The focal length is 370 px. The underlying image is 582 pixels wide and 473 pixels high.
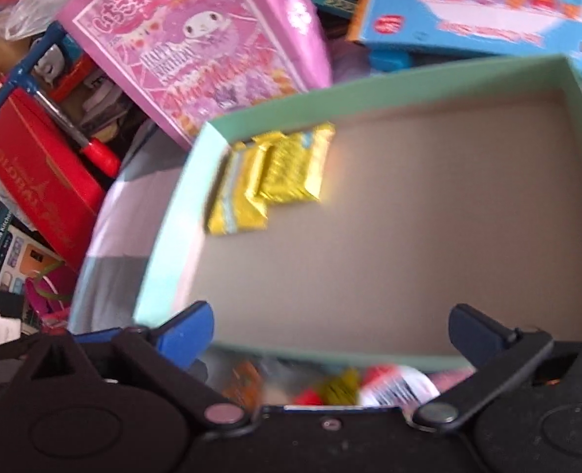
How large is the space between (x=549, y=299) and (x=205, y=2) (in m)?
0.39

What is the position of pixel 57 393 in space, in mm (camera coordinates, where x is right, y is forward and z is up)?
(-46, 56, -31)

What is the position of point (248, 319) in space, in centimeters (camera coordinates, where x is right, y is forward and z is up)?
(-3.8, 31.4, -7.3)

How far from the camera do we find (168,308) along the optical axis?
0.34 meters

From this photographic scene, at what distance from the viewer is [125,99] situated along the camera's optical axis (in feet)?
2.03

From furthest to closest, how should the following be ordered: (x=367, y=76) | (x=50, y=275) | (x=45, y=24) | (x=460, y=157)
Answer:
(x=50, y=275) → (x=45, y=24) → (x=367, y=76) → (x=460, y=157)

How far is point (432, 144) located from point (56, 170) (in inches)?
29.65

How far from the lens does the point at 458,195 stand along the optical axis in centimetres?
26.5

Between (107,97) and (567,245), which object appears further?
(107,97)

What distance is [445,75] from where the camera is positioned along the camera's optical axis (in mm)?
269

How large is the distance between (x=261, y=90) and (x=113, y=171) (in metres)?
0.39

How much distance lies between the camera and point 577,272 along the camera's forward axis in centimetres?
19.2

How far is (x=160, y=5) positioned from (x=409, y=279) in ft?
1.14

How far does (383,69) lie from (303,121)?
0.12 m

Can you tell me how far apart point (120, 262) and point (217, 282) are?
0.20m

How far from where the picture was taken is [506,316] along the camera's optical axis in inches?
8.21

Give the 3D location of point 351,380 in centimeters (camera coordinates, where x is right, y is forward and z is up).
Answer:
(3.8, 22.6, -9.6)

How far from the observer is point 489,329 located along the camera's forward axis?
3.63 inches

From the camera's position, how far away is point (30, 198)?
0.76 m

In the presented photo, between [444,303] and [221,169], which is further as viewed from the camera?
[221,169]

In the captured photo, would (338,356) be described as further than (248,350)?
No

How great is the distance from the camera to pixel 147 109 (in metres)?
0.41

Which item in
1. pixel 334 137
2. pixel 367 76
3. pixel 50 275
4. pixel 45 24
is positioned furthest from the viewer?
pixel 50 275
